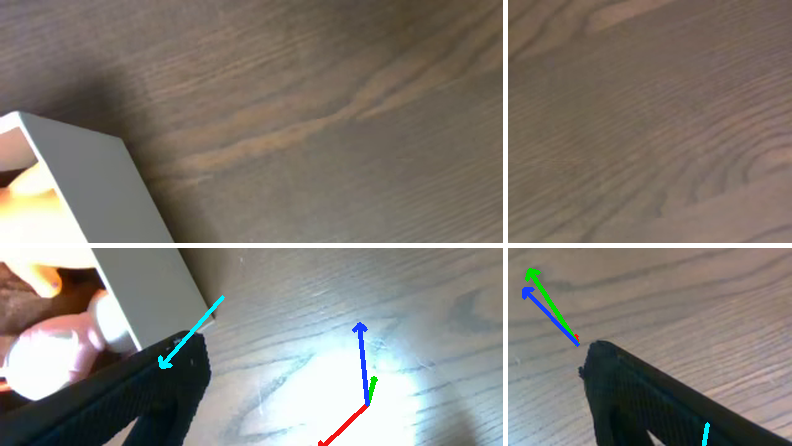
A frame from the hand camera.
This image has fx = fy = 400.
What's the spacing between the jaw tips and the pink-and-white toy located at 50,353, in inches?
12.3 inches
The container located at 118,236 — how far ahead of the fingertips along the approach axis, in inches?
7.4 inches
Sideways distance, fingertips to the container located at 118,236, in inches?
7.9 inches to the left
